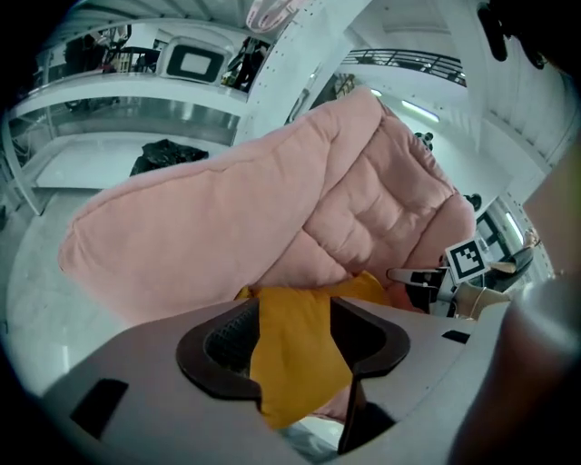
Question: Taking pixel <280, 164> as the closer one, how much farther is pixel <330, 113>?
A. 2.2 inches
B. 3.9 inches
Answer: A

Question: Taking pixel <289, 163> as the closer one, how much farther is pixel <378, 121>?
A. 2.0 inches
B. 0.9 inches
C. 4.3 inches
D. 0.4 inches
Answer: C

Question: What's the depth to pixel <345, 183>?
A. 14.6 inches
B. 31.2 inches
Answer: A

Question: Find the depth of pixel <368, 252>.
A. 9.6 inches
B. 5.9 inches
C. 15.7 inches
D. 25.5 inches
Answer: C

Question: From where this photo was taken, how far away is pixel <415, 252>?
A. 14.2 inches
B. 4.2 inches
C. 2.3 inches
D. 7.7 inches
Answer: A

